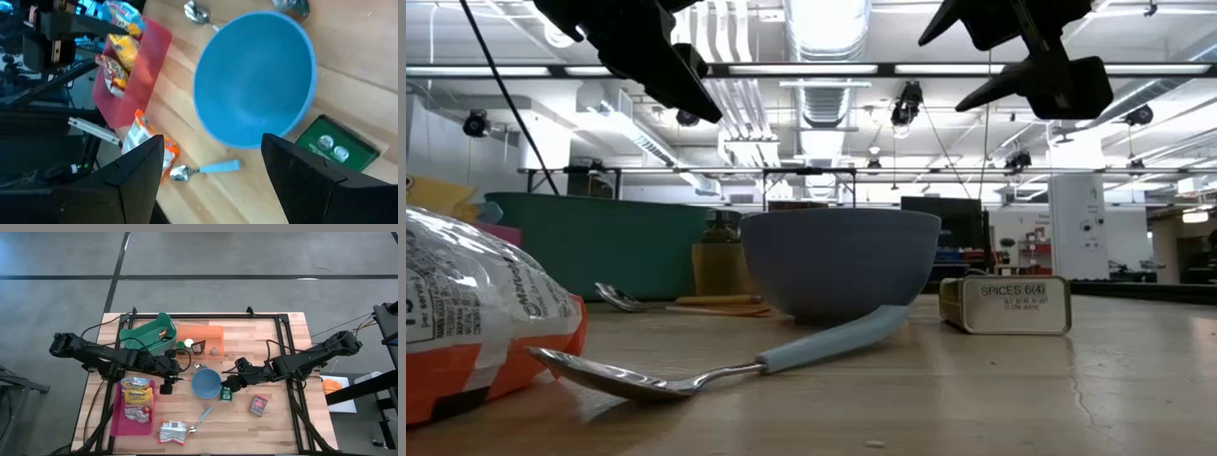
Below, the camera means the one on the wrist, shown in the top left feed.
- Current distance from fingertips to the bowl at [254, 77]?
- 0.19 meters
